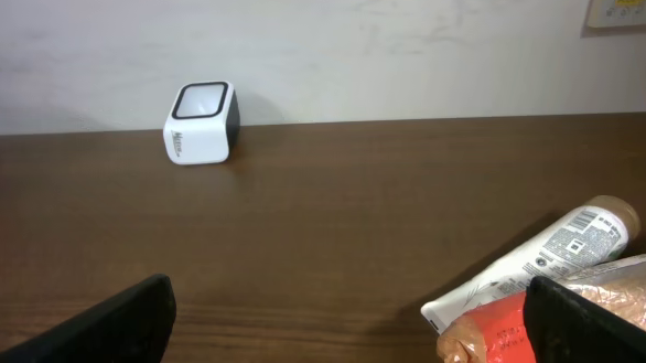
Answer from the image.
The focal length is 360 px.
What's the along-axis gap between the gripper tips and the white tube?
0.152 meters
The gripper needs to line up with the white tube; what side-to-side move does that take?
right: 0.151 meters
